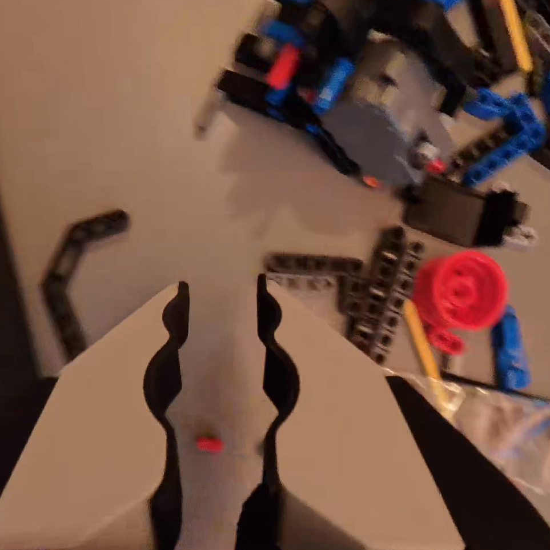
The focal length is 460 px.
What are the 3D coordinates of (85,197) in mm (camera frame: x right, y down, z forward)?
(-75, -28, 176)

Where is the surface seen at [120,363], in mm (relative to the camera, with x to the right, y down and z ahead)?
(-33, 19, 92)

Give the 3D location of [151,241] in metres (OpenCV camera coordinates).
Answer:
(-0.050, -0.012, 0.181)

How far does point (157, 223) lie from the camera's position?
0.182 m

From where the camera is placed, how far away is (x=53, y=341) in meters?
0.167

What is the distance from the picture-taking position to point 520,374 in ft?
0.678

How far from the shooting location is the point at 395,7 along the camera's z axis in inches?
5.90

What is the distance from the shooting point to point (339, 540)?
0.205ft

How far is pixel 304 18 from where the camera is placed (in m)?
0.135

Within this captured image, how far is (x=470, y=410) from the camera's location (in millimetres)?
200

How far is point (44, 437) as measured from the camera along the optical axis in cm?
7.2

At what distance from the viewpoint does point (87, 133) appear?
178 millimetres
